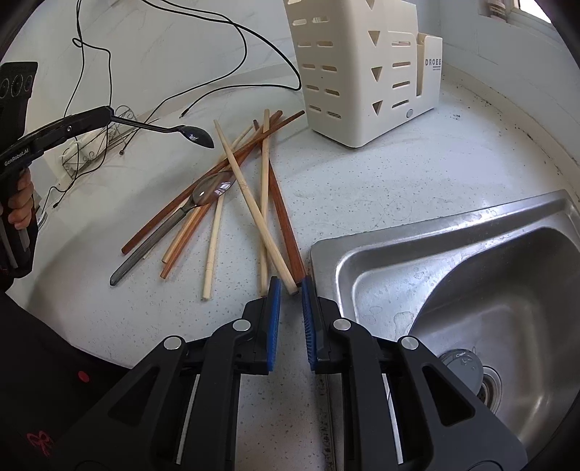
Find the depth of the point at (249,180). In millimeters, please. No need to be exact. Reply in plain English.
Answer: I'd say 206 mm.
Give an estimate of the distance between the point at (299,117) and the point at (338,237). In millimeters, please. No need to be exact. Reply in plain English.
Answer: It comes to 197 mm.
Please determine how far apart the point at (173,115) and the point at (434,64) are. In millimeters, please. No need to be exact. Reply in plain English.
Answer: It comes to 540 mm.
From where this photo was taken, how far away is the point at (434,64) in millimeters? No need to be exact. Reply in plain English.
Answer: Depth: 181 mm.
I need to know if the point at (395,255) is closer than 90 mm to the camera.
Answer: no
